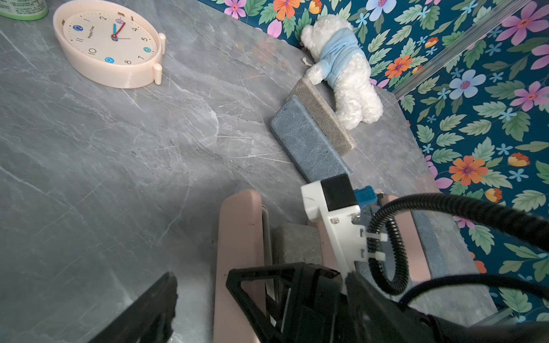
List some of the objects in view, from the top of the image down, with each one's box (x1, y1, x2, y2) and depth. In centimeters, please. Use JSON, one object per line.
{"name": "white teddy bear", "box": [301, 15, 383, 129], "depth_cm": 50.0}
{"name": "gray block", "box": [288, 77, 356, 156], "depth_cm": 36.1}

